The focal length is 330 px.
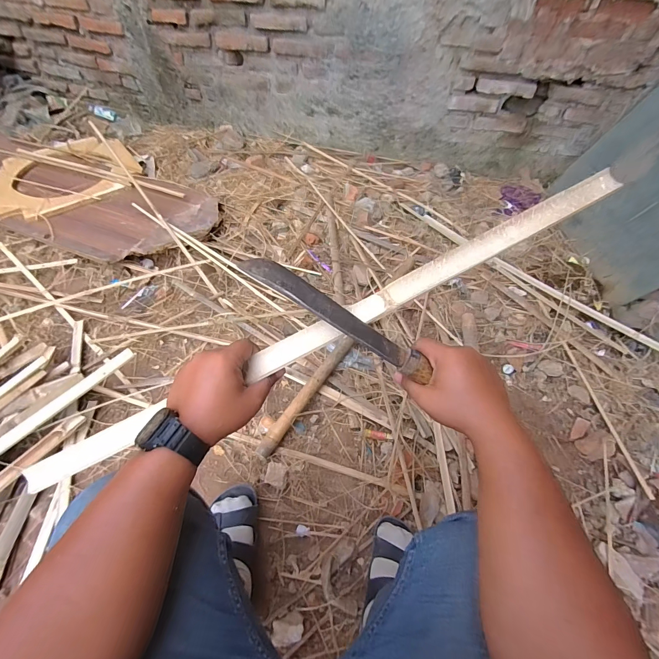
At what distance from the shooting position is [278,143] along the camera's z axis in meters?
1.525

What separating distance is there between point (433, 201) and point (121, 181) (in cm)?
121.2

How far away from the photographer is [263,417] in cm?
85.1

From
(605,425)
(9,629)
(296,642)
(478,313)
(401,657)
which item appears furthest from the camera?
(478,313)

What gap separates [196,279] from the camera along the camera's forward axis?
1.111m

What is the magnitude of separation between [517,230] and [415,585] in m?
0.435

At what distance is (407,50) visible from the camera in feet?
3.923

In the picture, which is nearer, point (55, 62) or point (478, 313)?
point (478, 313)

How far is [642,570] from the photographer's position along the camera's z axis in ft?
2.264

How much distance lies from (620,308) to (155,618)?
1.349m

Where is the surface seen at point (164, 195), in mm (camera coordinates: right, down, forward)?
(-595, -482, 1195)

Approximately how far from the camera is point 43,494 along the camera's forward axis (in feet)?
2.360

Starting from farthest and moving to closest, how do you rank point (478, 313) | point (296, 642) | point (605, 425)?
point (478, 313)
point (605, 425)
point (296, 642)

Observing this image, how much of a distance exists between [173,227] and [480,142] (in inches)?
50.36

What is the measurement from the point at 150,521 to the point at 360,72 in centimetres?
155.8

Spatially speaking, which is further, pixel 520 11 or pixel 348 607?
pixel 520 11

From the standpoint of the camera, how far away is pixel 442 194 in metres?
1.404

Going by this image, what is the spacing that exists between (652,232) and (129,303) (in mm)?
1628

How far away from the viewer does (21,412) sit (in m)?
0.763

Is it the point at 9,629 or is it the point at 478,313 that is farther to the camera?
the point at 478,313

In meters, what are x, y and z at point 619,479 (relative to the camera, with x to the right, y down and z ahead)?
(0.717, 0.371, 0.821)

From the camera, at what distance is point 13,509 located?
699mm

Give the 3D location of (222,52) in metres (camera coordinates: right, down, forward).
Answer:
(-0.428, -1.112, 1.332)
